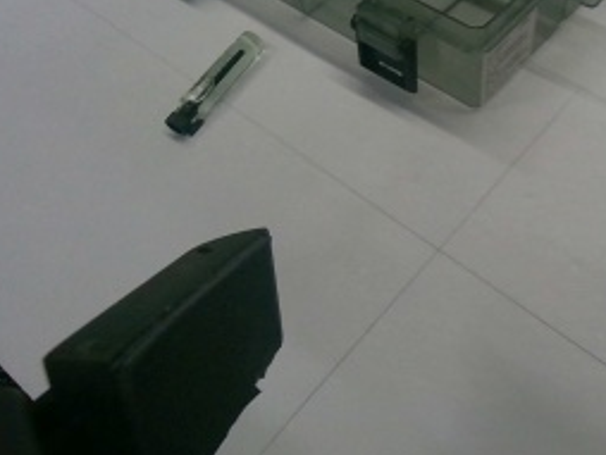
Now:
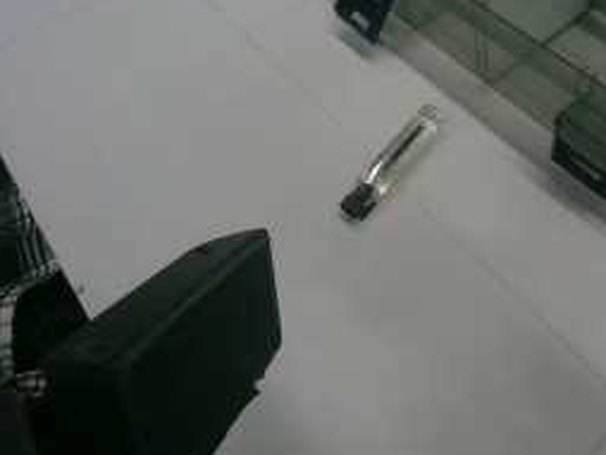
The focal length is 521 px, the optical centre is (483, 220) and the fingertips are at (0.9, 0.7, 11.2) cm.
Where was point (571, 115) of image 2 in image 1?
[363, 15]
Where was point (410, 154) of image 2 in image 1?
[233, 76]
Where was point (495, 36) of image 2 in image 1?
out of view
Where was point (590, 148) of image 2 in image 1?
[383, 42]
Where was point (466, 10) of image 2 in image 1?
out of view
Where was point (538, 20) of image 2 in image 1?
out of view
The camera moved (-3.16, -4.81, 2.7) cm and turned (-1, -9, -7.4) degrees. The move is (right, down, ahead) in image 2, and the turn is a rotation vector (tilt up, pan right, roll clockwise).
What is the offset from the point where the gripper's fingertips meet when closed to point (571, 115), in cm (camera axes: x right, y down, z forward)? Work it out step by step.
Match in image 1: (363, 15)
Lens distortion: small
Without the rotation = (363, 15) rotated by (1, 9, 7.4) degrees = (473, 0)
Shift in y = 0 - 115 = -115 px
Pixels from centre = 0 - 220 = -220 px
Depth = (focal length * move down - pixels from centre * move ahead) / shift = (521 * (-4.81) - (-220) * 2.7) / (-115) = (-2506.01 - (-594)) / (-115) = -1912.01 / (-115) = 16.6 cm
Right of the camera = (x - centre x) * depth / focal length = (571 - 483) * 16.6 / 521 = 2.8 cm
Down from the camera = (y - centre y) * depth / focal length = (115 - 220) * 16.6 / 521 = -3.3 cm
From the fingertips = (right, down, depth) - fingertips = (2.8, -3.3, 16.6) - (0.9, 0.7, 11.2) = (1.9, -4.0, 5.4) cm
Would closing now pinch that exact spot? no
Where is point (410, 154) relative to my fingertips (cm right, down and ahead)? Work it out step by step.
Match in image 1: (233, 76)
Lens distortion: small
Without the rotation = (233, 76) rotated by (1, 9, 7.4) degrees = (346, 50)
Shift in y = 50 - 154 = -104 px
Pixels from centre = 50 - 220 = -170 px
Depth = (focal length * move down - pixels from centre * move ahead) / shift = (521 * (-4.81) - (-170) * 2.7) / (-104) = (-2506.01 - (-459)) / (-104) = -2047.01 / (-104) = 19.7 cm
Right of the camera = (x - centre x) * depth / focal length = (410 - 483) * 19.7 / 521 = -2.8 cm
Down from the camera = (y - centre y) * depth / focal length = (154 - 220) * 19.7 / 521 = -2.5 cm
From the fingertips = (right, down, depth) - fingertips = (-2.8, -2.5, 19.7) - (0.9, 0.7, 11.2) = (-3.7, -3.2, 8.5) cm
Would closing now pinch that exact spot? no
